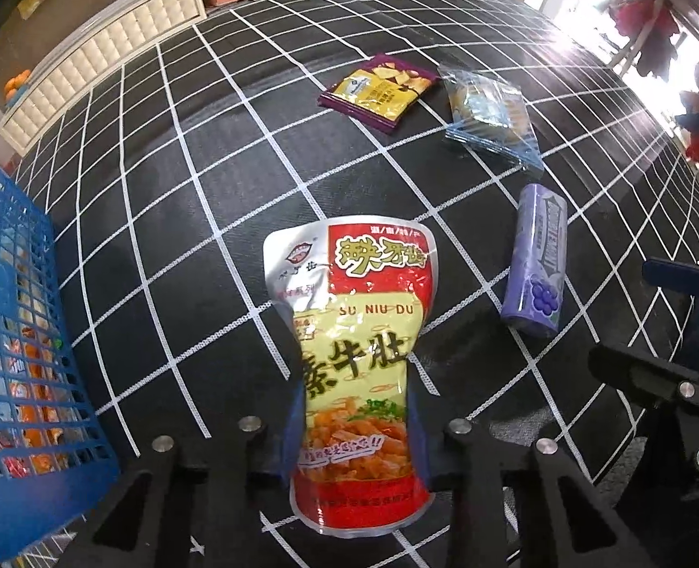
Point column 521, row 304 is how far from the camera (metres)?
The distance between the lens and point column 521, row 304 is 0.113 metres.
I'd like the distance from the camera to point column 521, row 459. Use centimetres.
The range from the camera to point column 521, row 459 is 6.1 centimetres.
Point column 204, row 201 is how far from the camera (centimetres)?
The range from the camera to point column 204, row 201 is 14.6 centimetres.
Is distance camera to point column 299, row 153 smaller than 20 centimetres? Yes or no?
yes
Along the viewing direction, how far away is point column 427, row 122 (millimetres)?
The z-distance from the camera to point column 427, row 122 is 164 millimetres.
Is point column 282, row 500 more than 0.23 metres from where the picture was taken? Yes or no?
no
